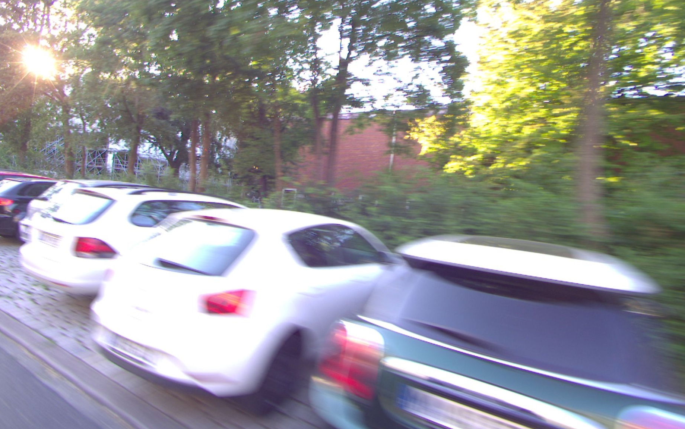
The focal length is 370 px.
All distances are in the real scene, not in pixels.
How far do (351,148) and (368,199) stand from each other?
20.4m

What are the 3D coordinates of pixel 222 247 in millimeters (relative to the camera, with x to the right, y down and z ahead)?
(-896, 235, 2736)

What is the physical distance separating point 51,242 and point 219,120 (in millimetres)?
6748

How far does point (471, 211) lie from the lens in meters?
6.48

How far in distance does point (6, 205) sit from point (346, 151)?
2243cm

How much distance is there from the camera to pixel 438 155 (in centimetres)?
2053

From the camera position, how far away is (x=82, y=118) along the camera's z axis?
17123 mm

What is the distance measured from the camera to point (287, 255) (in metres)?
2.81

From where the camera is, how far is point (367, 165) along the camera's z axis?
2726 cm

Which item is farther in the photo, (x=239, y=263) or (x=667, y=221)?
(x=667, y=221)

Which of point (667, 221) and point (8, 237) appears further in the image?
point (8, 237)

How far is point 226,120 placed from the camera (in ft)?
33.5

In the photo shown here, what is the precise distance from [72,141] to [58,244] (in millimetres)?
15530

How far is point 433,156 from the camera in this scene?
833 inches

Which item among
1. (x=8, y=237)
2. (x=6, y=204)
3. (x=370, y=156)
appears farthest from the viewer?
(x=370, y=156)

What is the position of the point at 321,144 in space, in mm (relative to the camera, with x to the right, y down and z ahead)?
(-564, -1741, 9600)

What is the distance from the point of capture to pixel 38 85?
15790 millimetres

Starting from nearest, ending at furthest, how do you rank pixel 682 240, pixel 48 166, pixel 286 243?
1. pixel 286 243
2. pixel 682 240
3. pixel 48 166

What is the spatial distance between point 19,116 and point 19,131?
99 cm

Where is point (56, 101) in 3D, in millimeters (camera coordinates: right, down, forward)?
(-15318, -5795, 19739)

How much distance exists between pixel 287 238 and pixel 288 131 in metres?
8.30

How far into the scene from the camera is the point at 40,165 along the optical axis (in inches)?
732
